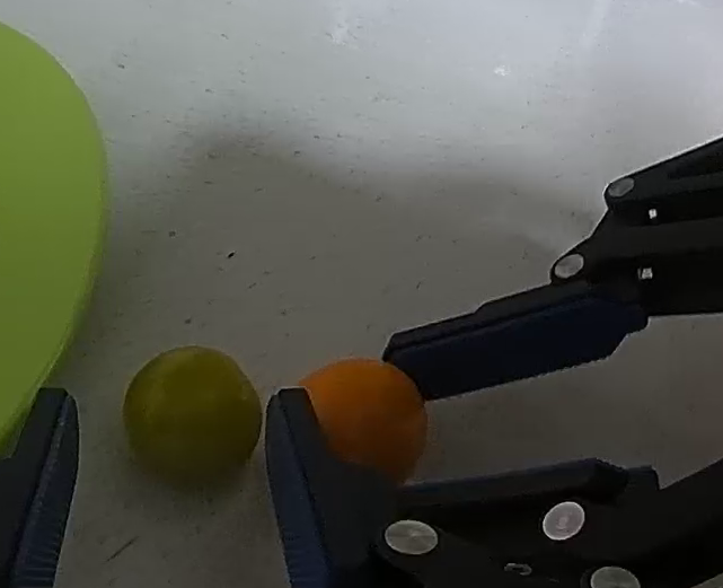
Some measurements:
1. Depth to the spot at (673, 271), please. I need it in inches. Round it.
Around 5 in.
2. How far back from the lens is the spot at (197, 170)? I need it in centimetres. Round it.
Around 20 cm.
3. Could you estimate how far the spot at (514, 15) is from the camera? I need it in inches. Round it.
Around 12 in.
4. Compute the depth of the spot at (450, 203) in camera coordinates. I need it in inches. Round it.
Around 9 in.
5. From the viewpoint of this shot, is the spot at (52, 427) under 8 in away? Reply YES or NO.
YES.
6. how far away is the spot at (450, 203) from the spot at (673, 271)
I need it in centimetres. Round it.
Around 10 cm.
